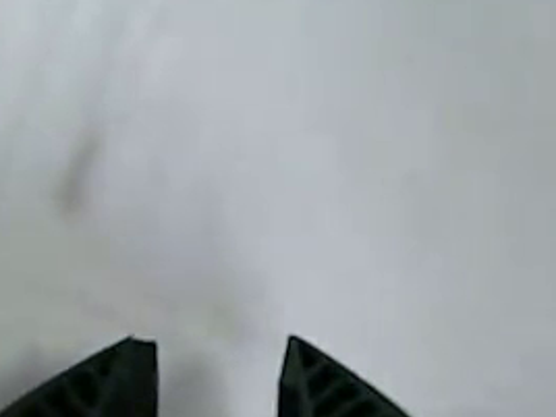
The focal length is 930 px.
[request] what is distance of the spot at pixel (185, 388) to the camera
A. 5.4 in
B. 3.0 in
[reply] A. 5.4 in
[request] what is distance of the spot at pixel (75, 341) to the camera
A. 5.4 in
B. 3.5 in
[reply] A. 5.4 in
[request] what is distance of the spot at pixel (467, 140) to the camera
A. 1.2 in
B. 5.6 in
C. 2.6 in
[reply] B. 5.6 in
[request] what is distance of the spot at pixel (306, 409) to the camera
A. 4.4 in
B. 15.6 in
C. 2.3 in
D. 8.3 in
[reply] A. 4.4 in
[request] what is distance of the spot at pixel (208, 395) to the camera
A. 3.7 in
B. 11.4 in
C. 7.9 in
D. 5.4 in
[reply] D. 5.4 in
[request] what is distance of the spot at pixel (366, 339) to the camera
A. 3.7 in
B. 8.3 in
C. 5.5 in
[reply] C. 5.5 in
